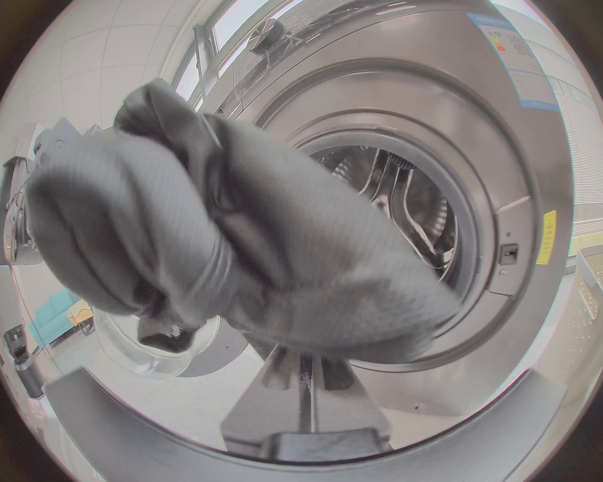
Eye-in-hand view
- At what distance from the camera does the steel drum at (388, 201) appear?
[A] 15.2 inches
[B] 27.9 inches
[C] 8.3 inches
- [A] 15.2 inches
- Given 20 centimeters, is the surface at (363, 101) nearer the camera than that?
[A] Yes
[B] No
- [A] Yes
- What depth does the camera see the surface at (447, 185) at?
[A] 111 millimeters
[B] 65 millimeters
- [A] 111 millimeters
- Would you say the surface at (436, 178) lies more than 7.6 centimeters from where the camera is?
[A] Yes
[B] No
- [A] Yes
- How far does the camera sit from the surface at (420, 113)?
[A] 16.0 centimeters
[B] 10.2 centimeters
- [B] 10.2 centimeters
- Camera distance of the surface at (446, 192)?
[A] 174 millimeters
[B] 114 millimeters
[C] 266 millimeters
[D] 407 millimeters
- [B] 114 millimeters
